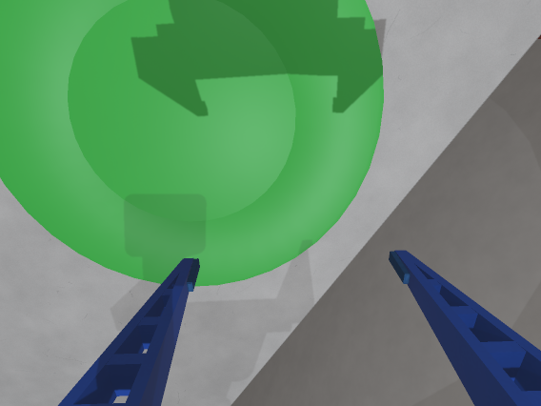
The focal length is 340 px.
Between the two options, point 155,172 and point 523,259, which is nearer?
point 155,172

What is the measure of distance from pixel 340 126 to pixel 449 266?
51.3cm

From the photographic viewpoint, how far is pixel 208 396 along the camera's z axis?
1.151 feet

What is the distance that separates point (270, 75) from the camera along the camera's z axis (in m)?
0.214

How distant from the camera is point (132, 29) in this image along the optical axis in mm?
197

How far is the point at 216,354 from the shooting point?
0.324m

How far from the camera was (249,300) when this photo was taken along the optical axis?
0.975 ft

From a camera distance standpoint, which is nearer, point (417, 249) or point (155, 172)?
point (155, 172)

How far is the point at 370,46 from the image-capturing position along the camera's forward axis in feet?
0.661

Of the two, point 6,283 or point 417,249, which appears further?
point 417,249

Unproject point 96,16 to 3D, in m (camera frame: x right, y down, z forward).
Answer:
(-0.100, -0.107, 0.193)

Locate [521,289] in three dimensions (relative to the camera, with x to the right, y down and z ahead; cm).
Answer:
(36.1, 12.4, 49.4)

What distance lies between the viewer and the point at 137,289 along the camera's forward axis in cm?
28.4

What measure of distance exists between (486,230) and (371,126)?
0.486m

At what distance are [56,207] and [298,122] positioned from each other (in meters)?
0.179

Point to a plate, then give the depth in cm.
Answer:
[176, 115], 22.0 cm

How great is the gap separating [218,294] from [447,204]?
1.890 ft

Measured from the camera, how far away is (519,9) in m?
0.212
